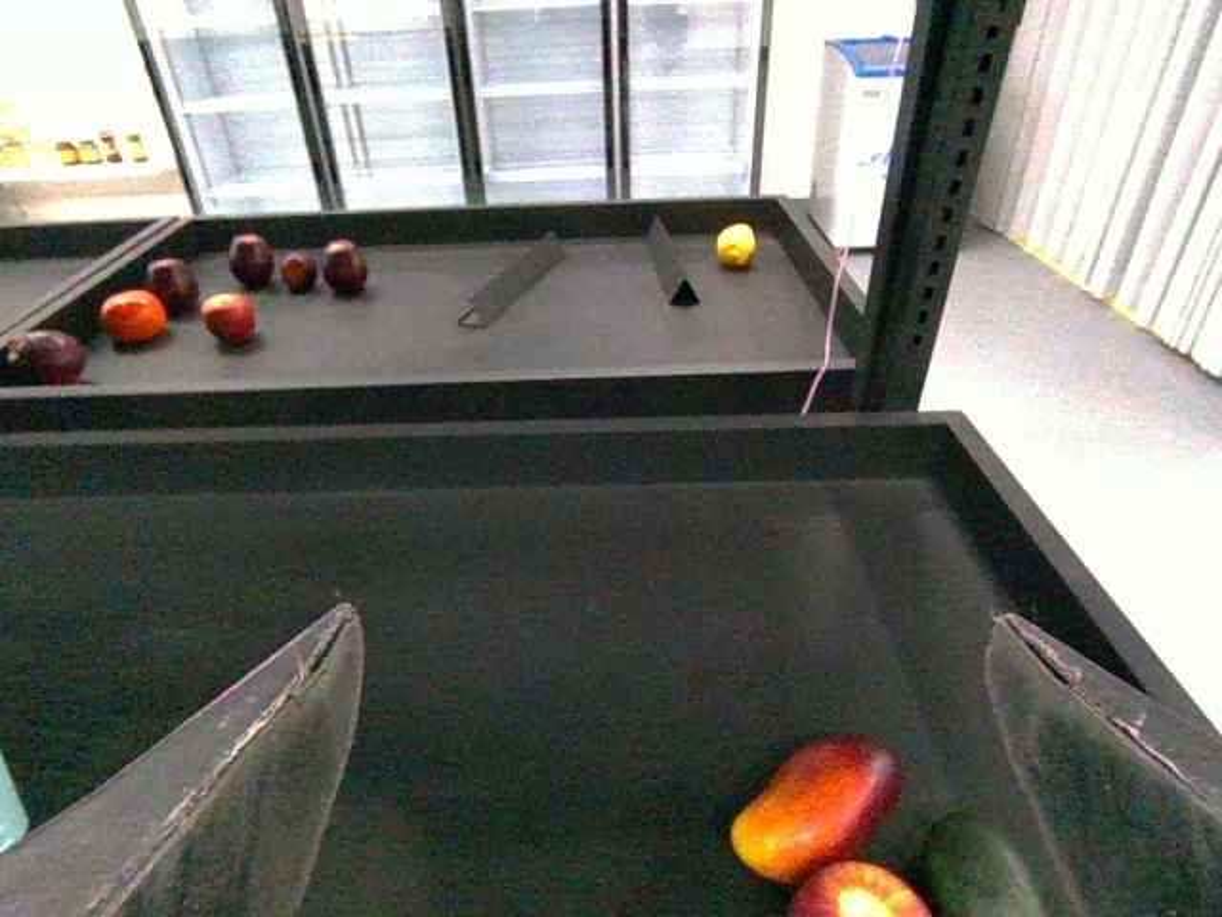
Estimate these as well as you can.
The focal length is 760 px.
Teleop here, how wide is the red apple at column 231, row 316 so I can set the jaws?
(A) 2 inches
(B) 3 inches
(B) 3 inches
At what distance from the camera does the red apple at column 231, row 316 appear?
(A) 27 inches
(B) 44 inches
(B) 44 inches
